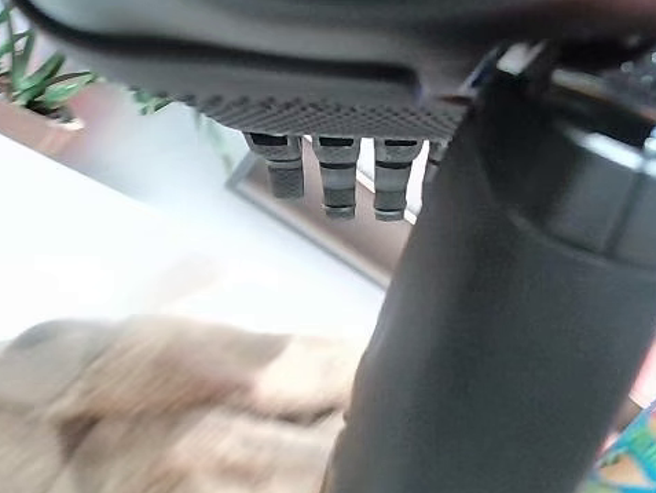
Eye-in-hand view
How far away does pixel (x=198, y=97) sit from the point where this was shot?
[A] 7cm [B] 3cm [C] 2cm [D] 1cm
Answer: [A] 7cm
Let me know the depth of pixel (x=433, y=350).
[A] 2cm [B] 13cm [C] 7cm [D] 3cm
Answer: [C] 7cm
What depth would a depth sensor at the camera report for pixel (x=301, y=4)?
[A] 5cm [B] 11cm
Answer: [A] 5cm
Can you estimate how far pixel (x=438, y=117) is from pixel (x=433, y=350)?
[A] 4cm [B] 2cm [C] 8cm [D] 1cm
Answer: [A] 4cm
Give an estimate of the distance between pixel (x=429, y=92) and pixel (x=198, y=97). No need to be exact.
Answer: 4cm
